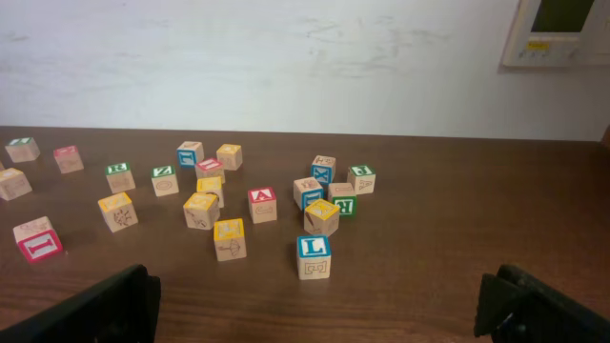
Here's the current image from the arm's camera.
- Before the grasp: does the cube @ (315, 253) fit within a 1.6 centimeters grip aperture?
- no
